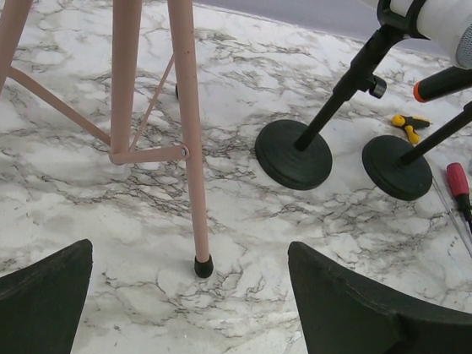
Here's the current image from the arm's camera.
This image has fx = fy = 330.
- Tell me the sideways distance I'd have to cover to line up with the pink tripod leg at <14, 13>. (Unit: cm)
= 10.9 left
- Give the along-axis distance from the fingertip plane to the pink tripod leg at <14, 13>. (Unit: cm) Just the number.
= 13.8
- right shift needed to reach the white microphone at <444, 20>?
= Yes
- Straight-line distance, gripper fingertips to the black microphone at <452, 80>, in cm? Just the number.
= 44.3
- Distance the end effector must still advance to come level with the white microphone at <444, 20>, in cm? Just the number.
= 17.6
